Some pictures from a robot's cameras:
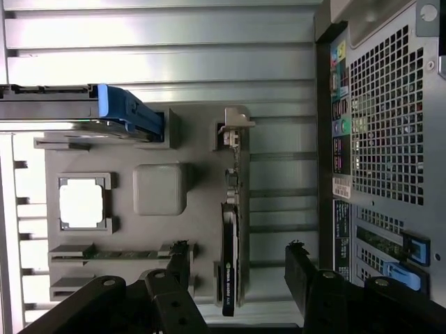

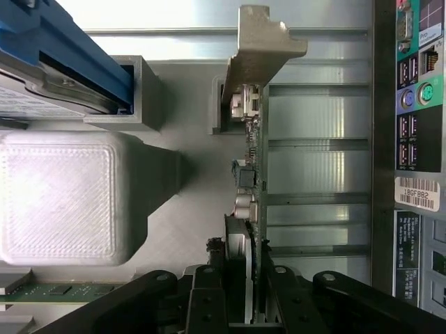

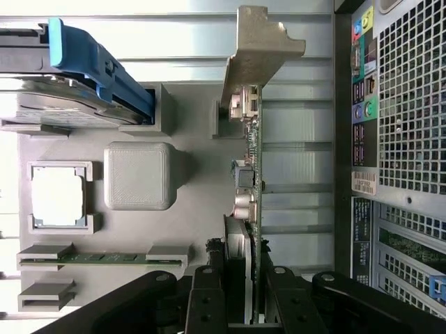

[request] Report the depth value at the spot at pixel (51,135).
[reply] 24.5 centimetres or so.
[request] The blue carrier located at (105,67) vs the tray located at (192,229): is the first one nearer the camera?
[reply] Yes.
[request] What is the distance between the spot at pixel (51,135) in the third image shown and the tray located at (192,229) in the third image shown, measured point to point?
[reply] The distance is about 15.4 centimetres.
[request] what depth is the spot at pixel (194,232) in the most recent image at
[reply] Maybe 25.7 centimetres.
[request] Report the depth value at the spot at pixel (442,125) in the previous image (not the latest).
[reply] The camera is 14.6 centimetres from the spot at pixel (442,125) in the previous image (not the latest).
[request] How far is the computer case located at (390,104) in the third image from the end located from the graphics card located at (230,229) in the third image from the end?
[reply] That's roughly 14.8 centimetres.
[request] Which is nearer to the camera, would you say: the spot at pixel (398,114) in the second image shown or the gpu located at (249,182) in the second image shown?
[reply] I'd say the gpu located at (249,182) in the second image shown.
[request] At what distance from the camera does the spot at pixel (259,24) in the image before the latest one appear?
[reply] I'd say 7.4 centimetres.
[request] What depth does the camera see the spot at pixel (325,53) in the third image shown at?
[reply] I'd estimate 25.3 centimetres.
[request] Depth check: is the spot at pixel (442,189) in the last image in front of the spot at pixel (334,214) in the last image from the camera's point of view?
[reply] Yes.
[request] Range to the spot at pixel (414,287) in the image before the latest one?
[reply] 18.9 centimetres from the camera.
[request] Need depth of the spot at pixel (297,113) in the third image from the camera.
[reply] It's 25.6 centimetres away.
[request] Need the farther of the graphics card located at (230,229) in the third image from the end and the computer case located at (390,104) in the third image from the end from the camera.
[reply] That's the graphics card.
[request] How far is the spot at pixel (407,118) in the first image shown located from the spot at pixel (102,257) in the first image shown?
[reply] I get 28.5 centimetres.
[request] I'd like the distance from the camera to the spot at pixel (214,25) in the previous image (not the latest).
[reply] Its depth is about 19.6 centimetres.
